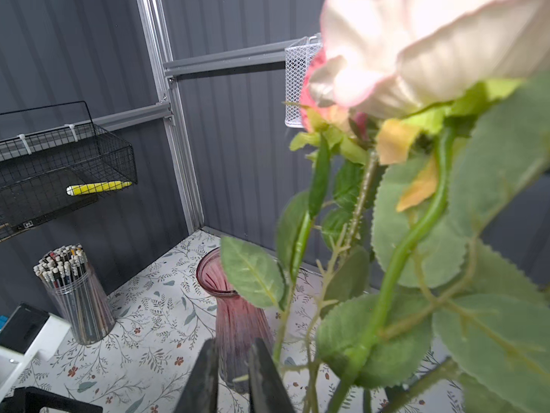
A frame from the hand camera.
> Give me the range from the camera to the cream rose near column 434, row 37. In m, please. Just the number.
0.077
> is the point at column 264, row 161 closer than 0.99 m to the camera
Yes.
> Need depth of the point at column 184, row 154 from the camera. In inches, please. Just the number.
30.2
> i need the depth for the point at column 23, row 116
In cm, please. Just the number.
43.6
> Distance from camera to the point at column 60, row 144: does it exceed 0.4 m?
Yes.
